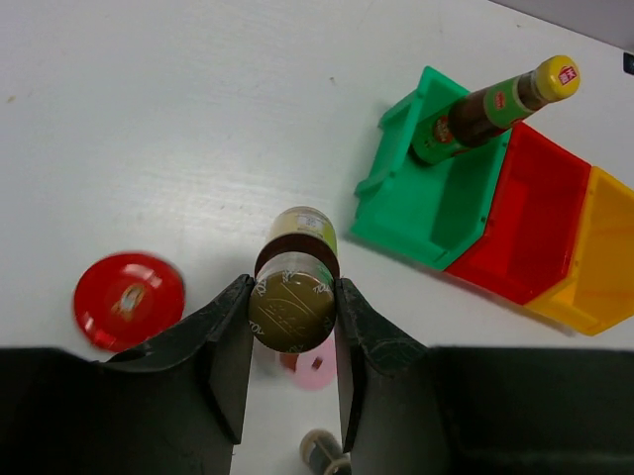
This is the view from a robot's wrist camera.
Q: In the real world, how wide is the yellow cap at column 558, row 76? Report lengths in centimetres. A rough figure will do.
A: 3 centimetres
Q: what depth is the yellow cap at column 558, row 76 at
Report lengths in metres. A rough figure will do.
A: 0.29 metres
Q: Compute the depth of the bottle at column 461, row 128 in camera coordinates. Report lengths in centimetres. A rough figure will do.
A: 38 centimetres
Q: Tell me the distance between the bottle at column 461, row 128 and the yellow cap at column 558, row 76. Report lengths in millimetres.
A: 96 millimetres
